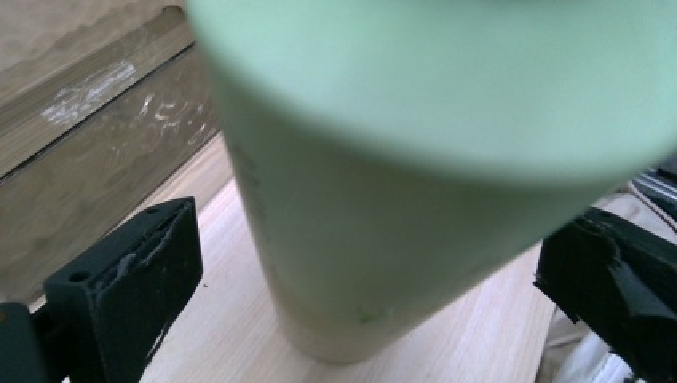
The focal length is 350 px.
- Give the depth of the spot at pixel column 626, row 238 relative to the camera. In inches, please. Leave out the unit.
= 2.7
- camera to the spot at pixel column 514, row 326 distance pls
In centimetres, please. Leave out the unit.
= 20.4
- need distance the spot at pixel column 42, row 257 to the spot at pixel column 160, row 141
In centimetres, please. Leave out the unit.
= 10.4
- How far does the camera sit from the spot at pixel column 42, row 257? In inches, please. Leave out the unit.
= 7.4
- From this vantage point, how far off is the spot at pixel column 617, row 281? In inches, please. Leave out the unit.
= 2.6
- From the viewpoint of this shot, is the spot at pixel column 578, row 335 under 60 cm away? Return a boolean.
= True
